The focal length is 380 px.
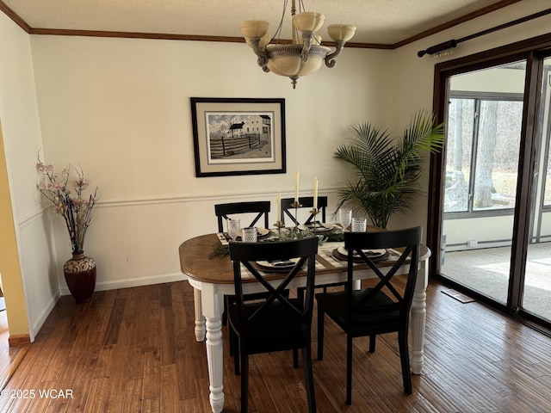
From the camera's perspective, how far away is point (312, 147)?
14.0 feet

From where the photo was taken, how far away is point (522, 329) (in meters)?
2.88

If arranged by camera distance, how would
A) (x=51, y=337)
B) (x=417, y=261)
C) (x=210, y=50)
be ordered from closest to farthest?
(x=417, y=261), (x=51, y=337), (x=210, y=50)

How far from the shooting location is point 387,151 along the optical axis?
4.08m

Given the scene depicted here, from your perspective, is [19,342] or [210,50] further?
[210,50]

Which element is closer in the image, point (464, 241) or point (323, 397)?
point (323, 397)

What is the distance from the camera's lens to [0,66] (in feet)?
8.79

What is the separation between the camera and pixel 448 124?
3754 mm

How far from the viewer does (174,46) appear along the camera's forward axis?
3.70m

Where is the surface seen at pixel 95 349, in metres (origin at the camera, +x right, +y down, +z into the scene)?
(-1.30, 1.04, 2.71)

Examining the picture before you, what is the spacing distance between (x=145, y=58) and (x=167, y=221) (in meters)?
1.62

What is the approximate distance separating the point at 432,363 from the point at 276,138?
2.63m

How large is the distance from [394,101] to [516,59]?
1.54m

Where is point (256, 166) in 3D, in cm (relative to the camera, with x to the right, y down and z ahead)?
(-21, -44, 410)

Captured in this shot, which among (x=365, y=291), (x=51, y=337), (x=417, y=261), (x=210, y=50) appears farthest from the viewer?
(x=210, y=50)

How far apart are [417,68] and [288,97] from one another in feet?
4.59

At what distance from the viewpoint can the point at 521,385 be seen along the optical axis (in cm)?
222

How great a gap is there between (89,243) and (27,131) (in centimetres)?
118

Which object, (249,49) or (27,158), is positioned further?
(249,49)

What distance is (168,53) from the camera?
3.69 metres

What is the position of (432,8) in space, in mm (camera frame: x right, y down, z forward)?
(1306, -1649, 3121)

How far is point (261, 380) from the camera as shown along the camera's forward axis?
2330 mm

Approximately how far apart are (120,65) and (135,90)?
258 mm
